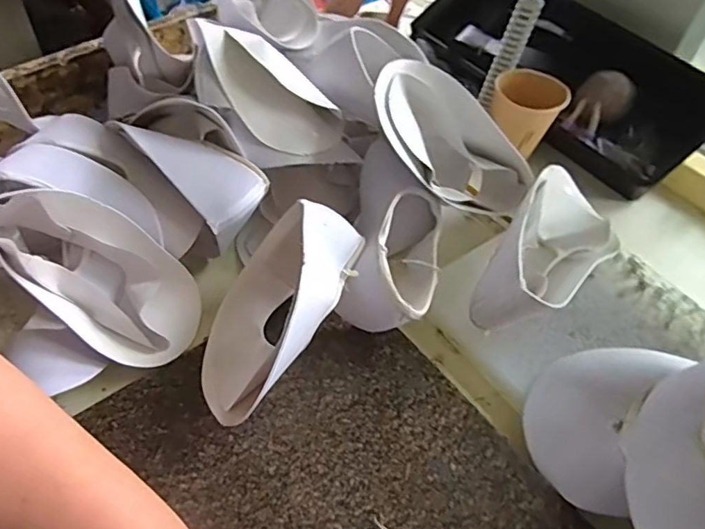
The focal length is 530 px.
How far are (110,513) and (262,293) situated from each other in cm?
23.2

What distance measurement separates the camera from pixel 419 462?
400mm

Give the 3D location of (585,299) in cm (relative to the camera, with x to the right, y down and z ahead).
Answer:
(20.0, 3.3, 50.1)

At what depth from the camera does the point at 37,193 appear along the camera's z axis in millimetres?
408

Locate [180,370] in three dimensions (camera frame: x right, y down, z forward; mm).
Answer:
(-143, 87, 421)

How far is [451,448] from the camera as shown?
410 mm

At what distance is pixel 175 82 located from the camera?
48.9cm

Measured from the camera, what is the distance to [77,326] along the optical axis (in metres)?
0.418

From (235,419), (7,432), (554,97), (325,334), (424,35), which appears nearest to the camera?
(7,432)

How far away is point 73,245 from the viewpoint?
1.493 feet

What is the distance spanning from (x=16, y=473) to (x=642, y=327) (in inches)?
18.92

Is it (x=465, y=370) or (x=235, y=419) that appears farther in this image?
(x=465, y=370)

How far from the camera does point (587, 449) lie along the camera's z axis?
0.405 m

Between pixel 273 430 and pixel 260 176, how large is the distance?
0.214 m

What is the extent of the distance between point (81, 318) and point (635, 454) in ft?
1.382

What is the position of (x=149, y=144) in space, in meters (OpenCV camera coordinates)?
(-0.175, -0.102, 0.448)

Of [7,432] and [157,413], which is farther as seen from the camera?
[157,413]

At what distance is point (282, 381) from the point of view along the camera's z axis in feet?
1.393

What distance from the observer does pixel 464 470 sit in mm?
401

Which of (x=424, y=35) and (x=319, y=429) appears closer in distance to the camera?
(x=319, y=429)

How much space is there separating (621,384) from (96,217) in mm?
431

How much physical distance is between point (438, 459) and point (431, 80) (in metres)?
0.321

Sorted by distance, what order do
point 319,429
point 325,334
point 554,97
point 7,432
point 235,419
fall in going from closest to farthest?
point 7,432 → point 235,419 → point 319,429 → point 325,334 → point 554,97
